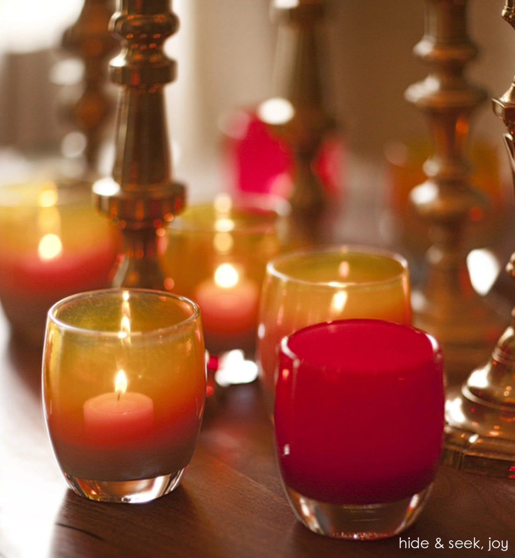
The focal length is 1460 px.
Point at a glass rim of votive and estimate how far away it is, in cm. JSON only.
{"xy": [364, 322], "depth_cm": 74.4}
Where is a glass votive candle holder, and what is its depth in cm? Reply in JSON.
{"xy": [358, 425], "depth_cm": 68.0}
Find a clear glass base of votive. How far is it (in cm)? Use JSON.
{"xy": [357, 516], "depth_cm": 70.0}
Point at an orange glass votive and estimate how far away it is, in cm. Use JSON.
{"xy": [123, 391], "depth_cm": 72.1}
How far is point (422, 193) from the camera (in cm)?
97.8
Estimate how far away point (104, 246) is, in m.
1.006
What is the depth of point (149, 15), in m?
0.814
